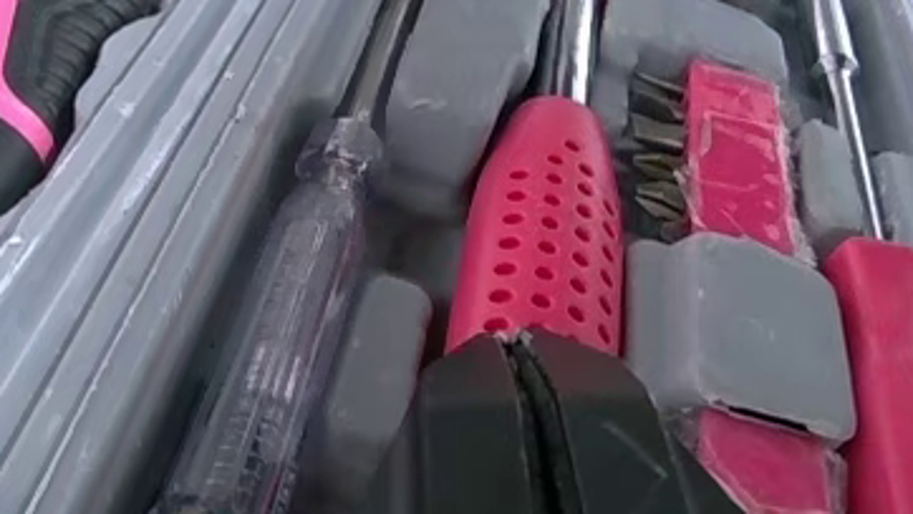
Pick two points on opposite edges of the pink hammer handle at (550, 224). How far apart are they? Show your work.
Actual size ≈ 2.1 cm
Edge pixels: (464, 223), (620, 225)
Size in pixels = √((620 − 464)² + (225 − 223)²) = 156 px
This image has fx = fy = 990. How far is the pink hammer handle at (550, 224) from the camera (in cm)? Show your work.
Distance = focal length × actual size / size in pixels = 990 × 2.1 / 156 = 13.3 cm
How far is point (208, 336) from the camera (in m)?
0.11
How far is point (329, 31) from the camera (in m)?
0.14
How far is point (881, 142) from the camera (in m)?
0.17
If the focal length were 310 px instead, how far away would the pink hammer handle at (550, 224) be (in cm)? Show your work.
Distance = focal length × actual size / size in pixels = 310 × 2.1 / 156 = 4.2 cm
